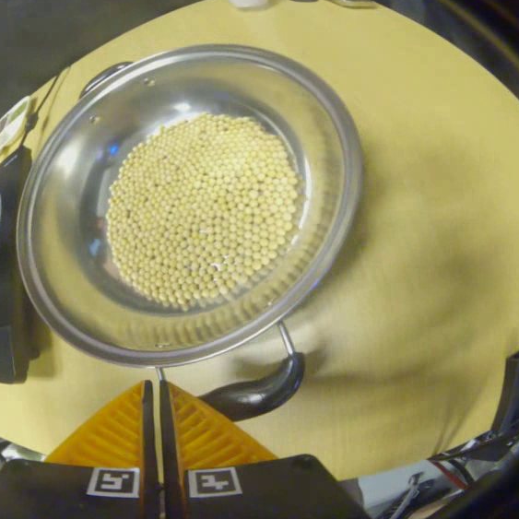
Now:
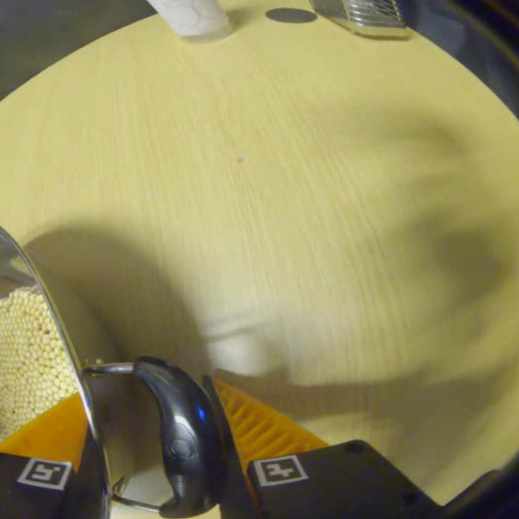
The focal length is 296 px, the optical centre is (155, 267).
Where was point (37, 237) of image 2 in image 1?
hidden
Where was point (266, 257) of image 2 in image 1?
[333, 79]
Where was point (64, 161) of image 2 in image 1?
hidden
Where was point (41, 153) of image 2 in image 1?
hidden
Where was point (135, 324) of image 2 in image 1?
hidden
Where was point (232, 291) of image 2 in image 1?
hidden
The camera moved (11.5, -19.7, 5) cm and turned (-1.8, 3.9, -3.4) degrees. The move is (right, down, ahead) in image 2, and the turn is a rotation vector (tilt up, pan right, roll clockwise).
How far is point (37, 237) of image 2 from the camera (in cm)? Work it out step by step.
Match in image 1: hidden, so can't triangulate
Depth by eye ≈ 24.2 cm
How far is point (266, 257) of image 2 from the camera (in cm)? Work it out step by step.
Match in image 1: (333, 79)
Lens distortion: too large to triangulate
Depth by eye ≈ 14.5 cm
